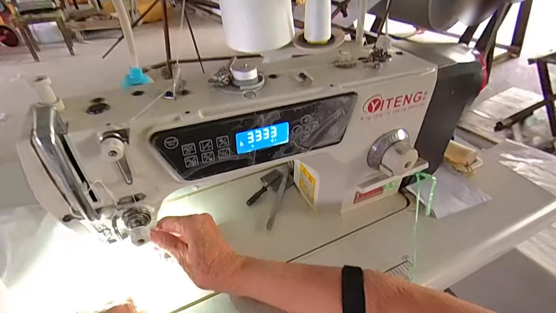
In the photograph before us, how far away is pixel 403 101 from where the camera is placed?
0.361 m

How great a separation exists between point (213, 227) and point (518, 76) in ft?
5.511

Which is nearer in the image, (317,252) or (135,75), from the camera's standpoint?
(135,75)

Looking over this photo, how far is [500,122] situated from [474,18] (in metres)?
0.835

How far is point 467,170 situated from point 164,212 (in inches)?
19.22

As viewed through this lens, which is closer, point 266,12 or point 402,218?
point 402,218

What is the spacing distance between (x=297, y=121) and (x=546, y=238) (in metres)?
0.642

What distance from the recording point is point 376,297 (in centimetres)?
28.6

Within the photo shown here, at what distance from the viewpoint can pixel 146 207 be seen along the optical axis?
0.978 ft

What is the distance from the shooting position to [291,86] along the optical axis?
31.0 centimetres

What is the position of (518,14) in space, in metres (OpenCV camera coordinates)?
(1.241, -0.735, 1.543)

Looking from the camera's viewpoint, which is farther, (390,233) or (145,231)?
(390,233)

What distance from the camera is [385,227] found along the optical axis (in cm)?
42.9

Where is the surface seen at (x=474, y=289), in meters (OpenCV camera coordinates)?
(0.397, 0.267, 0.603)

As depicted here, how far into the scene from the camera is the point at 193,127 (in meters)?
0.263

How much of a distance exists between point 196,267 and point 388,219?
27.6 cm

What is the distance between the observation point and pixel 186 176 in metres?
0.287

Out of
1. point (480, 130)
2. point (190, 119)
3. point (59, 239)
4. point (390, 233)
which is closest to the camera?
point (190, 119)

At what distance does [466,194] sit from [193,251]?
0.411 m

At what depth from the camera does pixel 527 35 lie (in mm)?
1514

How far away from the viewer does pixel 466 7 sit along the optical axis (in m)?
1.619

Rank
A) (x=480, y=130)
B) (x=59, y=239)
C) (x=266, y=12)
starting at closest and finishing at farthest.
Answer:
(x=59, y=239) < (x=266, y=12) < (x=480, y=130)

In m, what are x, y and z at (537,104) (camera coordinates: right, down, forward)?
(0.881, -0.175, 1.013)
